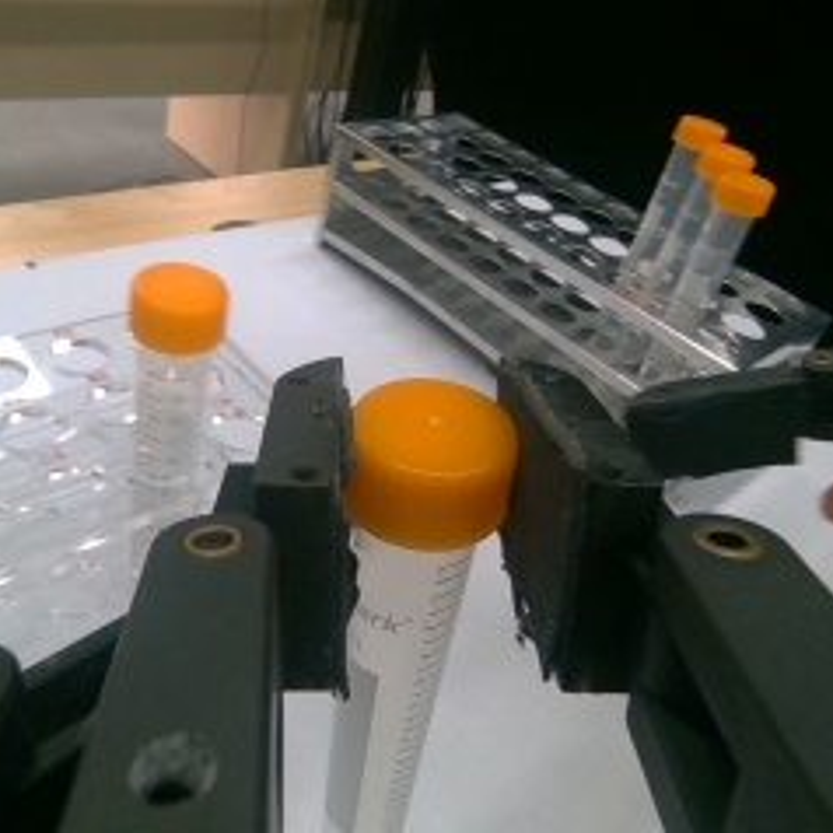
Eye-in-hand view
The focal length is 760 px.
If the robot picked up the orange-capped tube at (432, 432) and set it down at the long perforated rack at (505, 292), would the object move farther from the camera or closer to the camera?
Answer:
farther
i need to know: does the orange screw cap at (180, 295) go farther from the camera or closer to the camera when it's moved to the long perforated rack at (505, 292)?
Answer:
farther
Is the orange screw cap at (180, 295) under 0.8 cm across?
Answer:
no
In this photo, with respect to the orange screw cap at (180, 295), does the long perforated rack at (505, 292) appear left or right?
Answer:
right
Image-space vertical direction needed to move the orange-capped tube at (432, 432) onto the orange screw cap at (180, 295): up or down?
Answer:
up
